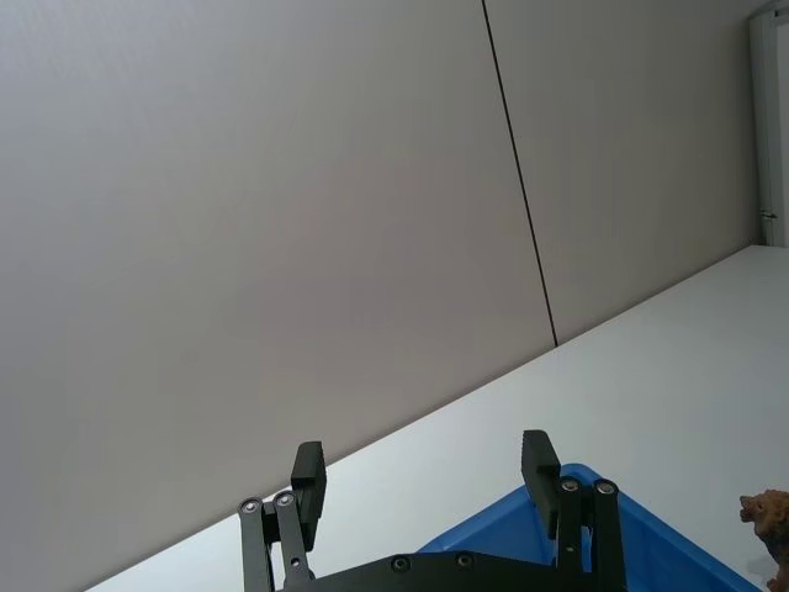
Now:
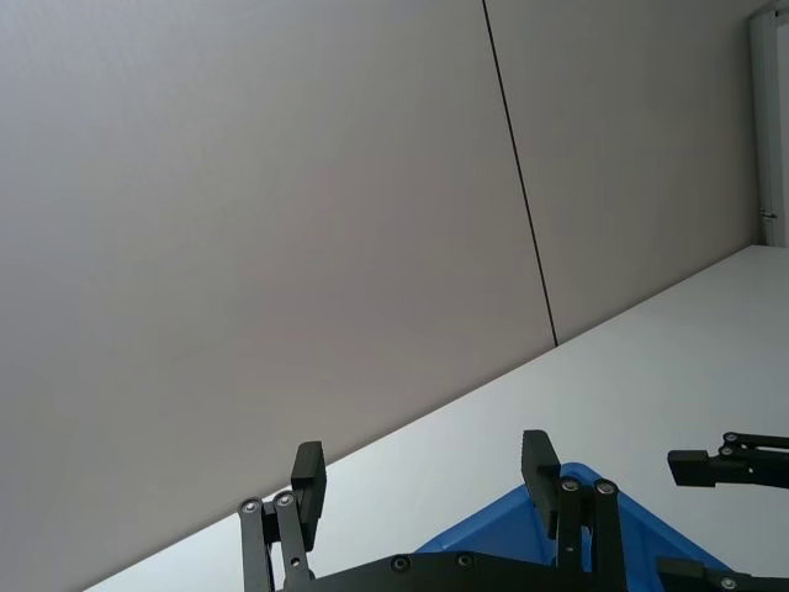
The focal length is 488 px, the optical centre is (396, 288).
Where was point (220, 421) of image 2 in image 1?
[221, 421]
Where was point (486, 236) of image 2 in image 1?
[486, 236]
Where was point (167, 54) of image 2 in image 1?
[168, 56]
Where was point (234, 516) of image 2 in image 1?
[236, 516]
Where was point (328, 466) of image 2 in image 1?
[328, 466]
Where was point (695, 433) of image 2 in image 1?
[695, 433]
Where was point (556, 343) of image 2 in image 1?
[556, 343]
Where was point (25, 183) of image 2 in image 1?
[27, 185]
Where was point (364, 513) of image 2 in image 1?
[365, 513]
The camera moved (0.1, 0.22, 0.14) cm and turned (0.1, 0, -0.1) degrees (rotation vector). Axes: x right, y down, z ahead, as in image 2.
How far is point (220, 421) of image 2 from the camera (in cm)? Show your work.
Same point in image 1: (221, 421)
Lens distortion: small
Corrected for the turn = (221, 421) rotated by (-0.1, 0, 0.1) degrees = (221, 422)
Disparity in x = 221 - 220 = 1 px, too small to triangulate
Depth by eye ≈ 52.6 cm
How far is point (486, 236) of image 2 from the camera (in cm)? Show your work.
Same point in image 1: (486, 236)
Lens distortion: small
Corrected for the turn = (486, 236) rotated by (-0.1, 0, 0.1) degrees = (486, 237)
Disparity in y = 237 - 236 = 1 px, too small to triangulate
Depth by eye ≈ 62.2 cm
